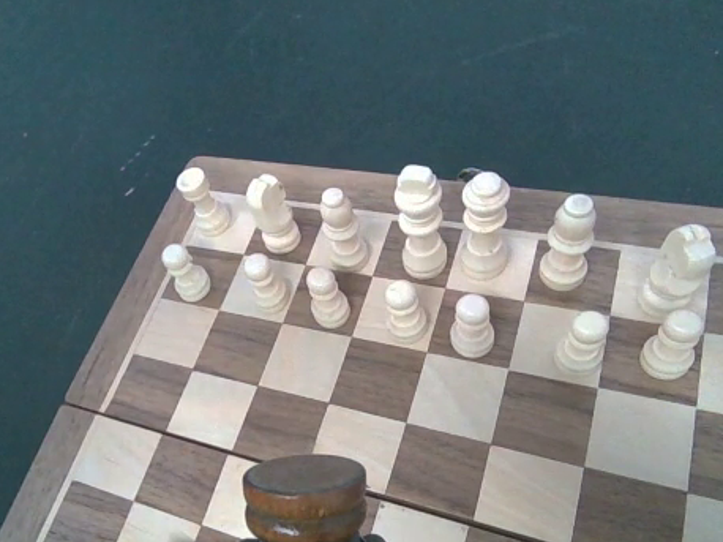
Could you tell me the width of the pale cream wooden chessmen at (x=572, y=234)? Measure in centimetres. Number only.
1.4

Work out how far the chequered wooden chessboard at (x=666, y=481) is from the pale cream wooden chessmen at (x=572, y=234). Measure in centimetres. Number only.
8.7

